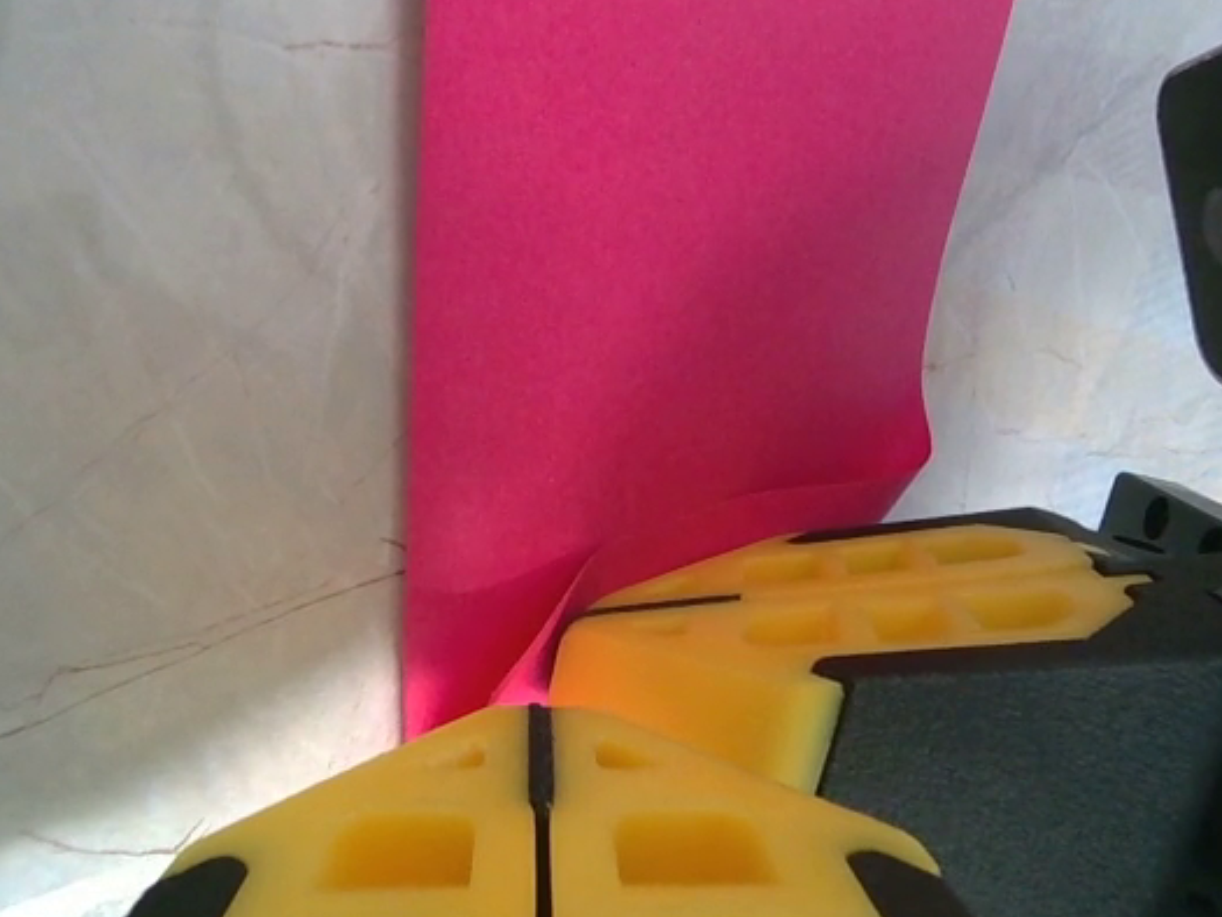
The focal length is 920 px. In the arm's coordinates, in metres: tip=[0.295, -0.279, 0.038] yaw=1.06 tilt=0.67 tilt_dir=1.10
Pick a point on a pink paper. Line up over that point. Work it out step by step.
Pink paper: pixel (711, 64)
Spot straight below the gripper: (440, 662)
Offset right in the image ≈ 0.036 m
Offset up in the image ≈ 0.064 m
Image right, in the arm's axes = (cos(yaw), sin(yaw)) = (cos(1.06), sin(1.06)) = (0.489, 0.872)
Image up, in the arm's axes = (-sin(yaw), cos(yaw)) = (-0.872, 0.489)
Move = offset right * image right + offset up * image up = 0.036 * (0.489, 0.872) + 0.064 * (-0.872, 0.489) = (-0.038, 0.063) m
Target = tip + move = (0.295, -0.279) + (-0.038, 0.063) = (0.257, -0.216) m
Length of the move = sqrt((-0.038)^2 + 0.063^2) = 0.074 m
Lined up before the move (within 0.02 m)? 0.074 >= 0.02, so no
